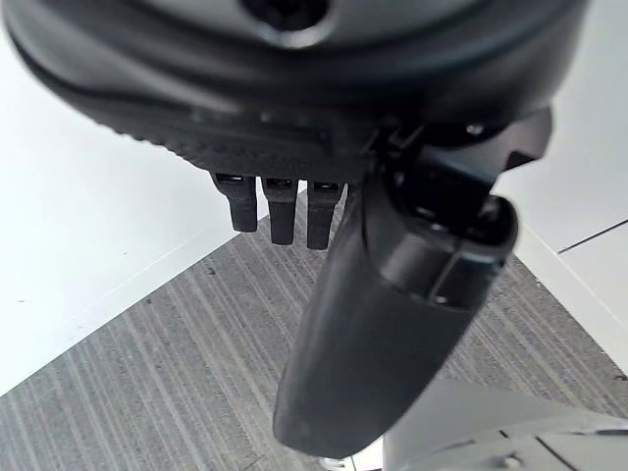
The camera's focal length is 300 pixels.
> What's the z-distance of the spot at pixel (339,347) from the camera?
about 6.1 centimetres
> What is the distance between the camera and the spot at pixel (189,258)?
about 68.9 centimetres
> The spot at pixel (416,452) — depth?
about 11.5 centimetres
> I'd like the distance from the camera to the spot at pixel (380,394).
about 6.4 centimetres
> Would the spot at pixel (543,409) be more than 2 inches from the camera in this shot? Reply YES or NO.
YES
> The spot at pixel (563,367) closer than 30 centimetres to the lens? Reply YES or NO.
NO
